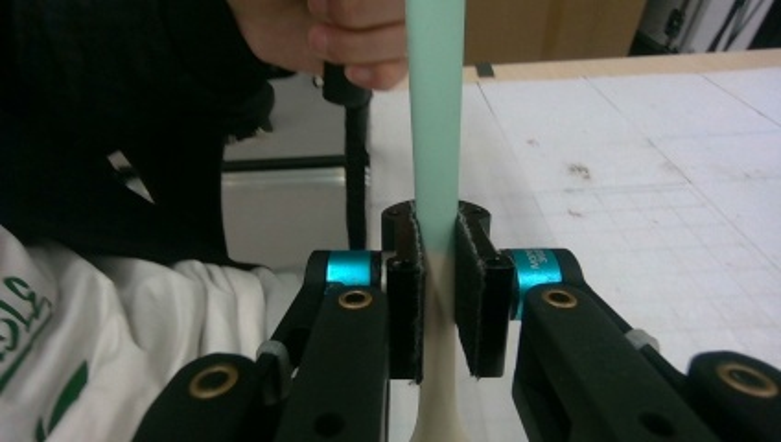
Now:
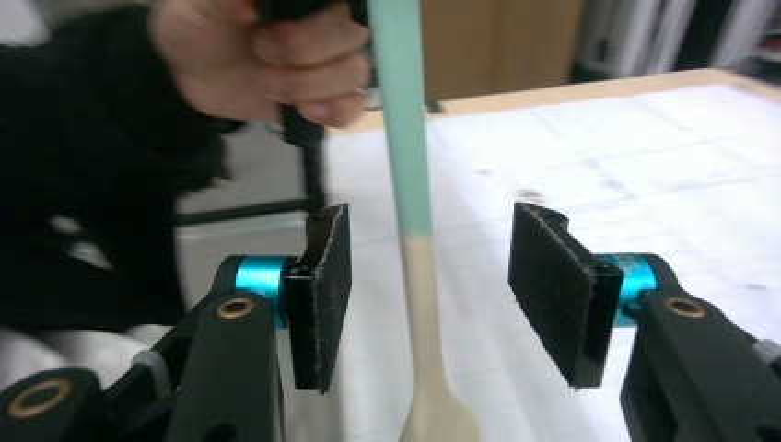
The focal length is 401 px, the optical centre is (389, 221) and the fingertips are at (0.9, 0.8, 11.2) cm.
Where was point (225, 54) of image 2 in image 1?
[283, 3]
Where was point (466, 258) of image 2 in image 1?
[505, 228]
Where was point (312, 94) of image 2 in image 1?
[357, 57]
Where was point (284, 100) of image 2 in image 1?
[330, 59]
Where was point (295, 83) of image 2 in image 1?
[342, 44]
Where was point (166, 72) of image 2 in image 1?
[231, 13]
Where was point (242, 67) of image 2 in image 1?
[296, 16]
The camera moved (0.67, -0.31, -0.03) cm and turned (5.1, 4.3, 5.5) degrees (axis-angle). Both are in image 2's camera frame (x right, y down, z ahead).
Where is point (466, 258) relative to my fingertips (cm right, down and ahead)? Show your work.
Match in image 1: (505, 228)
Lens distortion: small
With the camera's turn undone = (505, 228) rotated by (-5.1, -4.3, -5.5) degrees = (475, 254)
Parallax in x = 475 - 466 = 9 px, too small to triangulate
Depth by eye ~ 28.3 cm
Right of the camera = (x - centre x) * depth / focal length = (466 - 389) * 28.3 / 401 = 5.4 cm
Down from the camera = (y - centre y) * depth / focal length = (258 - 221) * 28.3 / 401 = 2.6 cm
Offset = (right, down, depth) - fingertips = (5.4, 2.6, 28.3) - (0.9, 0.8, 11.2) = (4.5, 1.8, 17.1) cm
Between the fingers? no
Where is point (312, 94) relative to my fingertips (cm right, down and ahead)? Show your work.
Match in image 1: (357, 57)
Lens distortion: small
With the camera's turn undone = (357, 57) rotated by (-5.1, -4.3, -5.5) degrees = (314, 101)
Parallax in y = 101 - 94 = 7 px, too small to triangulate
Depth by eye ~ 19.2 cm
Right of the camera = (x - centre x) * depth / focal length = (312 - 389) * 19.2 / 401 = -3.7 cm
Down from the camera = (y - centre y) * depth / focal length = (94 - 221) * 19.2 / 401 = -6.1 cm
Offset = (right, down, depth) - fingertips = (-3.7, -6.1, 19.2) - (0.9, 0.8, 11.2) = (-4.6, -6.9, 8.0) cm
Between the fingers? no
